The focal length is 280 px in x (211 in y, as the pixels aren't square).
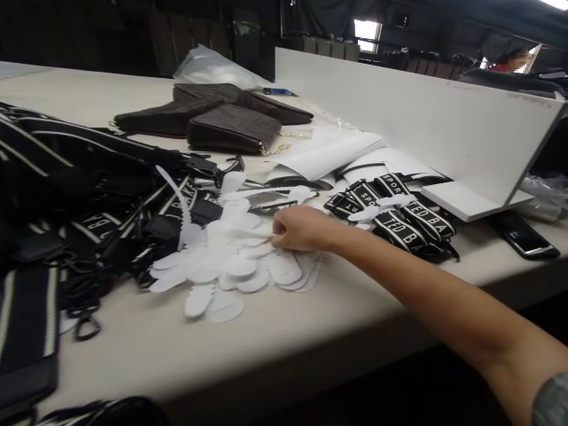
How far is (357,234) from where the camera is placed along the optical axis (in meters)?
0.326

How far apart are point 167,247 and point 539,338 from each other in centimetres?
41.0

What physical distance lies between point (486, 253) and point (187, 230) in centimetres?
43.5

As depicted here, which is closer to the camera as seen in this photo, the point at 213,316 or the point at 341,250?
the point at 341,250

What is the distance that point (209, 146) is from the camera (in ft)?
2.421

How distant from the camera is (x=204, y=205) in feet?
1.640

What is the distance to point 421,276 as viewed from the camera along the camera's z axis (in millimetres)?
272

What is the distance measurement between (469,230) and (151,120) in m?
0.800

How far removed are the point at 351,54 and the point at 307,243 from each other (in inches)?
194.07

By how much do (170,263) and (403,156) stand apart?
18.24 inches

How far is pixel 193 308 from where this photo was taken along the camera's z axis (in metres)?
0.369

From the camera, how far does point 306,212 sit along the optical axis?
383 mm

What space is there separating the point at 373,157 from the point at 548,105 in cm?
36.2

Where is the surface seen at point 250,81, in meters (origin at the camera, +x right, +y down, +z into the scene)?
(-0.191, -0.903, 1.512)

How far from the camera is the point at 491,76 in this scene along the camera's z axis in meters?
0.983

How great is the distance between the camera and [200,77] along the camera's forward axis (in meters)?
1.516

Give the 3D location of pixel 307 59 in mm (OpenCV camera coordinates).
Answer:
(62, -810, 1061)

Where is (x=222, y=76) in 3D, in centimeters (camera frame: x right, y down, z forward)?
(-30.7, -89.2, 147.0)

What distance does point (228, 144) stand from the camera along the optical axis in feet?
2.353
